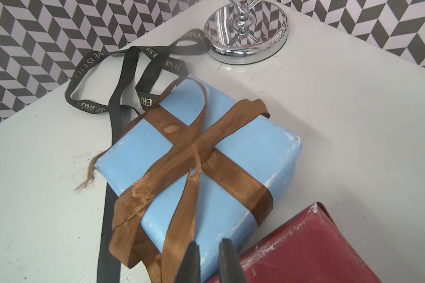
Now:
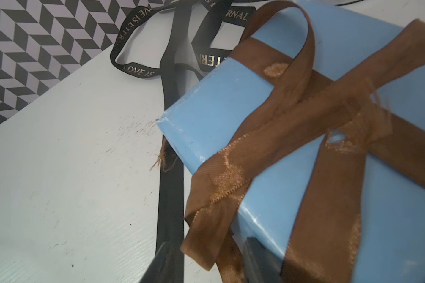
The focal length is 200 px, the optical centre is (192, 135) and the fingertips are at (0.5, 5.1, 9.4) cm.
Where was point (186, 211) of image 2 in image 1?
[113, 226]
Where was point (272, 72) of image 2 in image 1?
[168, 130]
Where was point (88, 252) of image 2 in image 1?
[40, 265]
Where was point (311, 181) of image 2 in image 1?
[181, 198]
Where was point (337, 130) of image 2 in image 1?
[194, 168]
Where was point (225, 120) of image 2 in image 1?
[138, 164]
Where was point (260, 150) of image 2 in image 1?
[151, 186]
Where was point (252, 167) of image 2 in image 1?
[150, 195]
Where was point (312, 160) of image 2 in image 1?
[183, 185]
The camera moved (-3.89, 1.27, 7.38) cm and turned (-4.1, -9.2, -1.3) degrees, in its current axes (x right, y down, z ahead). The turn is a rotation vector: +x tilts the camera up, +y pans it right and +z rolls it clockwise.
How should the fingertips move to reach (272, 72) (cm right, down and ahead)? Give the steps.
In image 1: (168, 130)
Lens distortion: small
Without the rotation = (168, 130) rotated by (4.1, 9.2, 1.3) degrees = (200, 115)
Parallax in x = 200 - 272 = -72 px
Pixels from centre = 200 - 192 = 8 px
Depth = (focal length · move right - pixels from centre · move ahead) / parallax = (200 · (-3.89) - 8 · 7.38) / (-72) = (-778 - 59.04) / (-72) = -837.04 / (-72) = 11.6 cm
Right of the camera ≈ 4.6 cm
Down from the camera ≈ -3.5 cm
Offset = (right, down, depth) - fingertips = (4.6, -3.5, 11.6) - (0.5, 5.1, 9.4) = (4.1, -8.6, 2.2) cm
Would the fingertips close on that exact spot? no
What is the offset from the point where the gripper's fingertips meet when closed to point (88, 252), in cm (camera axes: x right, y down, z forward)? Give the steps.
In image 1: (40, 265)
Lens distortion: small, but non-square pixels can throw off triangulation
Depth by eye ≈ 20.1 cm
Right of the camera ≈ -10.6 cm
Down from the camera ≈ 11.0 cm
Offset = (right, down, depth) - fingertips = (-10.6, 11.0, 20.1) - (0.5, 5.1, 9.4) = (-11.1, 5.9, 10.7) cm
Would the fingertips close on that exact spot? no
